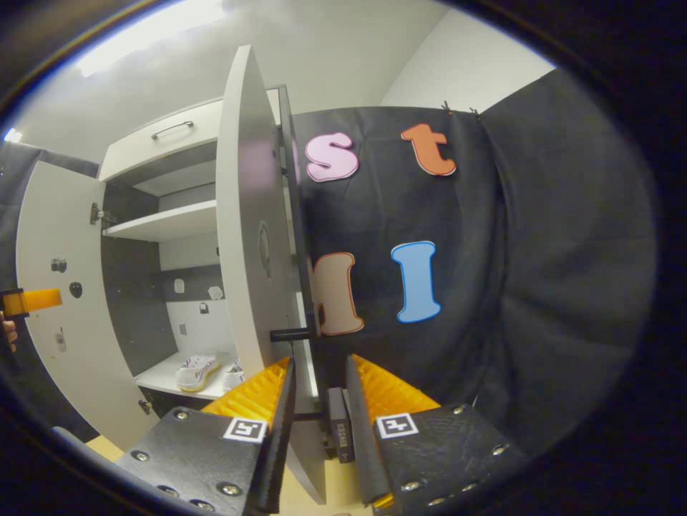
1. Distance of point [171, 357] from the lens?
53.0 centimetres
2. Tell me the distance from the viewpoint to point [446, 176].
72.7 centimetres
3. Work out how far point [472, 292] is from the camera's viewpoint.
73.1 centimetres
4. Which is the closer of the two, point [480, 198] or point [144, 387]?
point [144, 387]
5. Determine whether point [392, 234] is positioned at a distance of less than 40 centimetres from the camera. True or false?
false
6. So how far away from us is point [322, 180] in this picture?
74.2 centimetres
